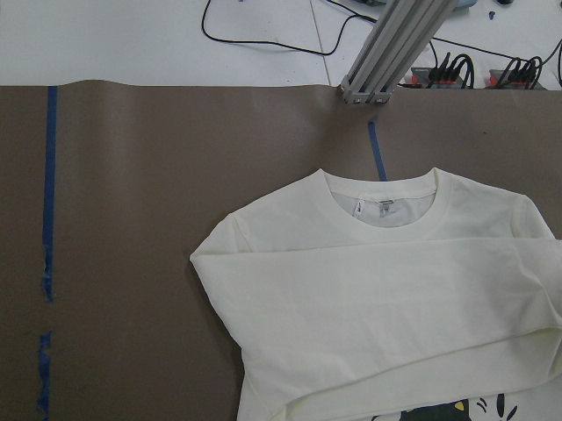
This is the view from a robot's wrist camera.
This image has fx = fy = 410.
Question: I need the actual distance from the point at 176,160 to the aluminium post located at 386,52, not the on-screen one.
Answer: 28.2 centimeters

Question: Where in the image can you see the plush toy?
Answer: I don't see a plush toy.

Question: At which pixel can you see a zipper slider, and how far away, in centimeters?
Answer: This photo doesn't show any zipper slider.

